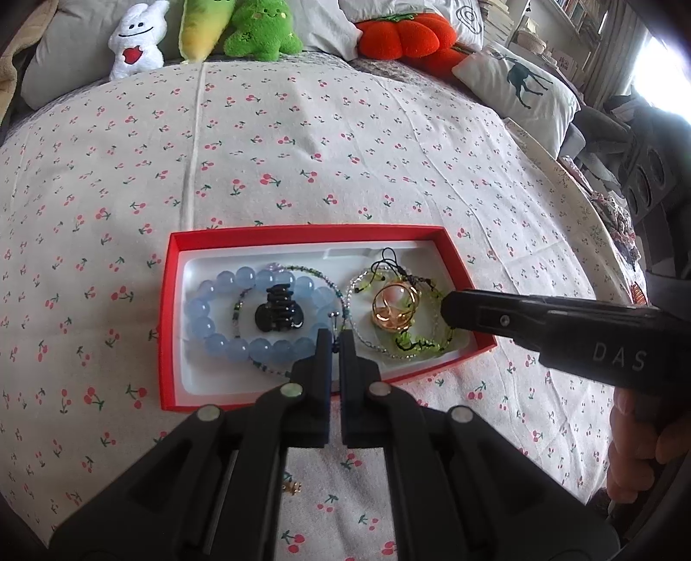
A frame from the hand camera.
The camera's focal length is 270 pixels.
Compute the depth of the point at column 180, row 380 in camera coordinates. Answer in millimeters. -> 99 millimeters
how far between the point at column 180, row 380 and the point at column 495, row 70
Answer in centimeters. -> 91.0 centimeters
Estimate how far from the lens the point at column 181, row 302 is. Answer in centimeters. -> 11.9 centimeters
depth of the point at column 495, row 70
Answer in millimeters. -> 486 millimeters
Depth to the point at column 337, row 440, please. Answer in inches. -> 5.3 inches
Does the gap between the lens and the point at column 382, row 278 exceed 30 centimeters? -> no
